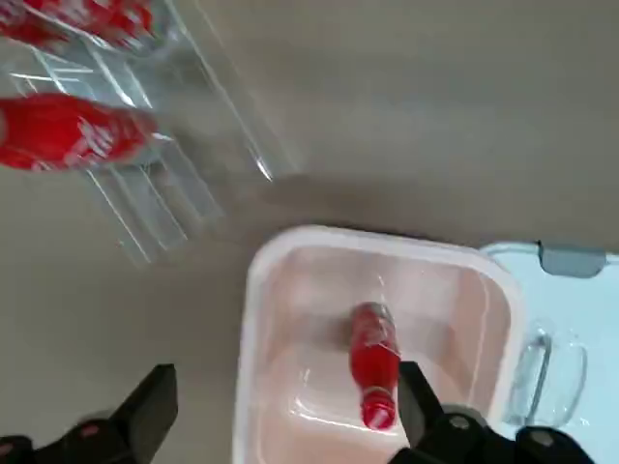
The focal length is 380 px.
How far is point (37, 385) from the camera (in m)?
0.55
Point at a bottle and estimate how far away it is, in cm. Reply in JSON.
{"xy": [50, 130], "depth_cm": 24.1}
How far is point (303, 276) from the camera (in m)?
0.47
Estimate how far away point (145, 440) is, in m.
0.11
